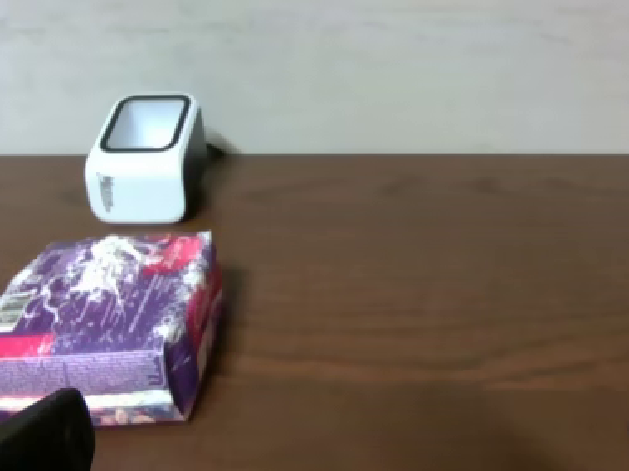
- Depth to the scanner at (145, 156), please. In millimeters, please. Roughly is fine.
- 469 millimeters.
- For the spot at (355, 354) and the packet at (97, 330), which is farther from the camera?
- The spot at (355, 354).
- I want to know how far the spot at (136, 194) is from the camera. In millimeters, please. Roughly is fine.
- 478 millimeters.
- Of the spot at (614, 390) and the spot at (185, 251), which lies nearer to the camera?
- The spot at (614, 390).
